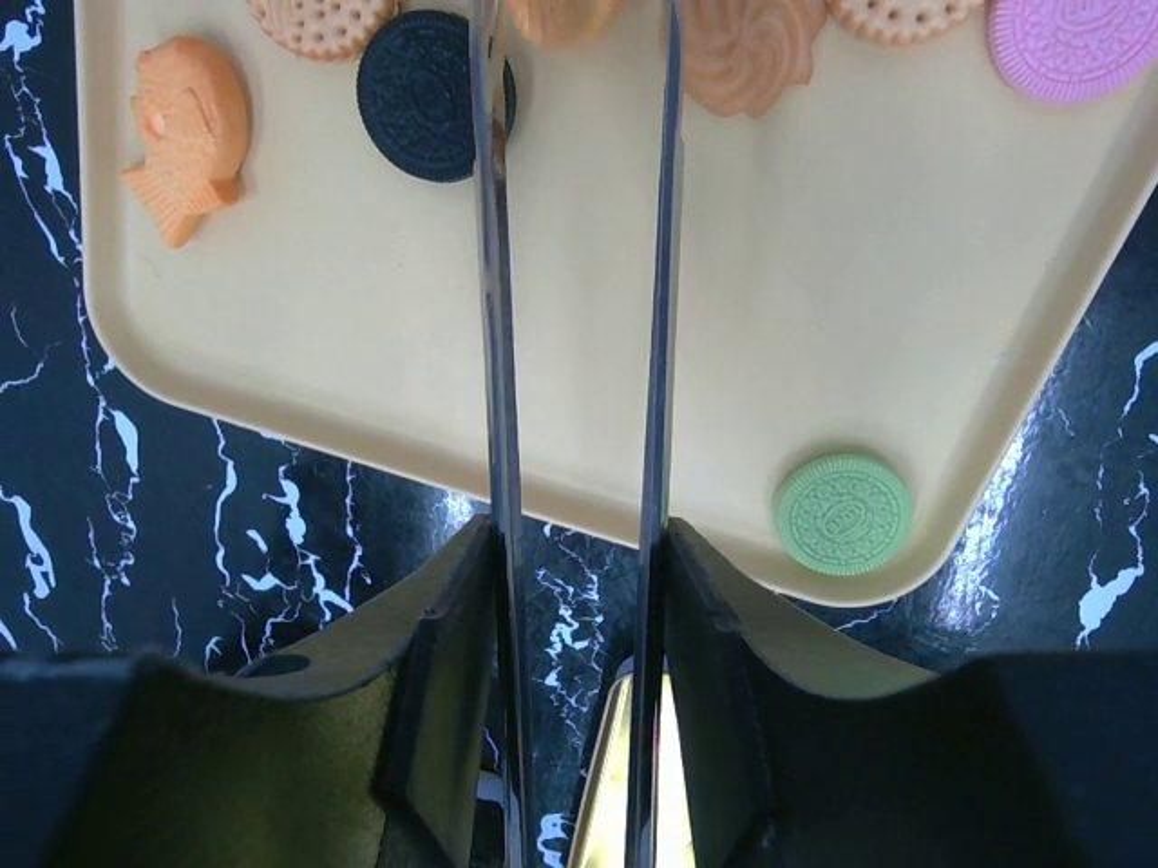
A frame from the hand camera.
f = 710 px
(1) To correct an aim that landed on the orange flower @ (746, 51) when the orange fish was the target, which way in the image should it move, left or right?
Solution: left
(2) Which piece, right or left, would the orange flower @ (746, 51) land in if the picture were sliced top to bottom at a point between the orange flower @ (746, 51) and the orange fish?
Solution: right
